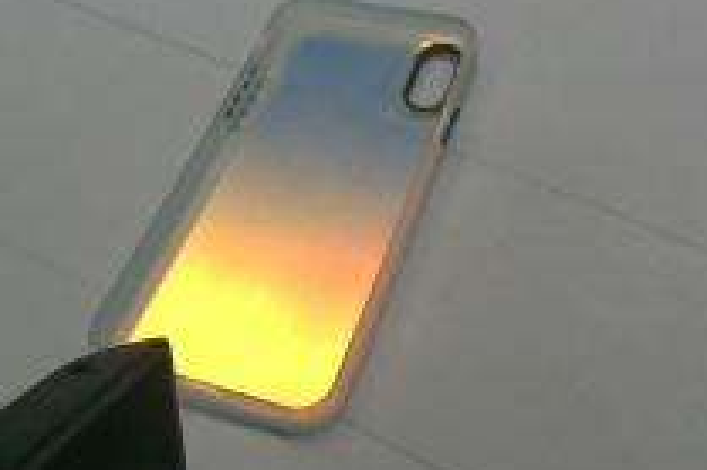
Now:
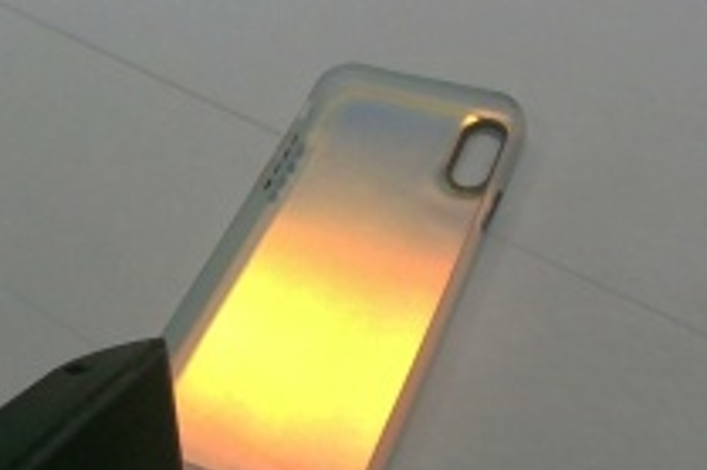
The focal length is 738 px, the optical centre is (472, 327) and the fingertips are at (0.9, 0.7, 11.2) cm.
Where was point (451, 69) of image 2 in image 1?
out of view
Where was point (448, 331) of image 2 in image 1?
[412, 240]
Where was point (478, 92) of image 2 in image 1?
[431, 17]
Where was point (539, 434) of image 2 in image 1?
[504, 330]
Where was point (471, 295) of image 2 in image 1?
[433, 206]
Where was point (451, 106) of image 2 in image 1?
[406, 33]
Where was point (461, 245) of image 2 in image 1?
[421, 161]
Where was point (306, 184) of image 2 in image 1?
[266, 113]
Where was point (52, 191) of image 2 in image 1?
[12, 132]
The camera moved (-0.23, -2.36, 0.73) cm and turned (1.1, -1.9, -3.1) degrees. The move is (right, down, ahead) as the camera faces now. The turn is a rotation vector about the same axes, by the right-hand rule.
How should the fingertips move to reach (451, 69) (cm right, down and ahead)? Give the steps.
Match in image 1: out of view, so can't triangulate
Estimated depth ≈ 26.4 cm
Right of the camera = (x - centre x) × depth / focal length = (451 - 472) × 26.4 / 738 = -0.8 cm
Down from the camera = (y - centre y) × depth / focal length = (69 - 327) × 26.4 / 738 = -9.2 cm
From the fingertips = (right, down, depth) - fingertips = (-0.8, -9.2, 26.4) - (0.9, 0.7, 11.2) = (-1.7, -9.9, 15.2) cm
If I closed now, would that point be between the fingertips? no
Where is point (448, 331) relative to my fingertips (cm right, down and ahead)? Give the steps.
Match in image 1: (412, 240)
Lens distortion: small
Corrected for the turn = (412, 240) rotated by (-1.1, 1.9, 3.1) degrees = (441, 252)
Disparity in y = 252 - 331 = -79 px
Pixels from centre = 252 - 327 = -75 px
Depth = (focal length × move down - pixels from centre × move ahead) / disparity = (738 × (-2.36) - (-75) × 0.73) / (-79) = (-1741.68 - (-54.75)) / (-79) = -1686.93 / (-79) = 21.4 cm
Right of the camera = (x - centre x) × depth / focal length = (448 - 472) × 21.4 / 738 = -0.7 cm
Down from the camera = (y - centre y) × depth / focal length = (331 - 327) × 21.4 / 738 = 0.1 cm
From the fingertips = (right, down, depth) - fingertips = (-0.7, 0.1, 21.4) - (0.9, 0.7, 11.2) = (-1.6, -0.6, 10.2) cm
If I closed now, would that point be between the fingertips? no
